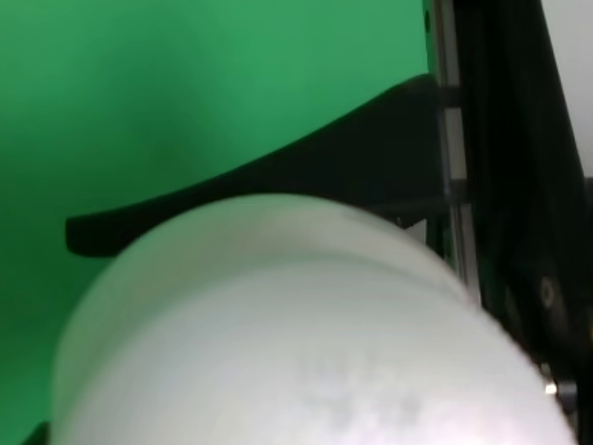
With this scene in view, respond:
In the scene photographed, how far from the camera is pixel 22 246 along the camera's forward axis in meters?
0.340

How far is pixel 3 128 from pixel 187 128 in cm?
9.7

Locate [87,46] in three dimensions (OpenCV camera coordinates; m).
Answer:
(-0.085, -0.071, 0.372)

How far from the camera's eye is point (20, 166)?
0.342 m

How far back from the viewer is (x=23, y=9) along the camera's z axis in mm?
350

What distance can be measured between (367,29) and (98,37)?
199 millimetres

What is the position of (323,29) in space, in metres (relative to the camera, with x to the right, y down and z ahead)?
(0.014, -0.103, 0.499)

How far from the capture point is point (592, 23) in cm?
60.6

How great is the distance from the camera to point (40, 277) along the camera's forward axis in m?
0.345

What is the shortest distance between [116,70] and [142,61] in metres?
0.016

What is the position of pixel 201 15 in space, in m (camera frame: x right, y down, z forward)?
(-0.044, -0.095, 0.426)

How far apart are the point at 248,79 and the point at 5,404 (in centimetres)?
19.9

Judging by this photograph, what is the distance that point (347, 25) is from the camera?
516 millimetres

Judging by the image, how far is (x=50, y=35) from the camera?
0.359 metres

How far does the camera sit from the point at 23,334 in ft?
1.106

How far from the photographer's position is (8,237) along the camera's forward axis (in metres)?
0.335
